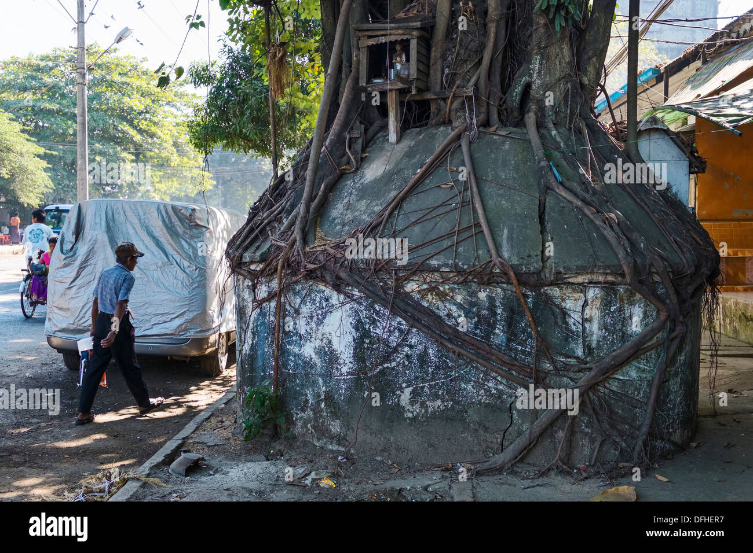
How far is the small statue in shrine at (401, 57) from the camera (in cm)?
557.0
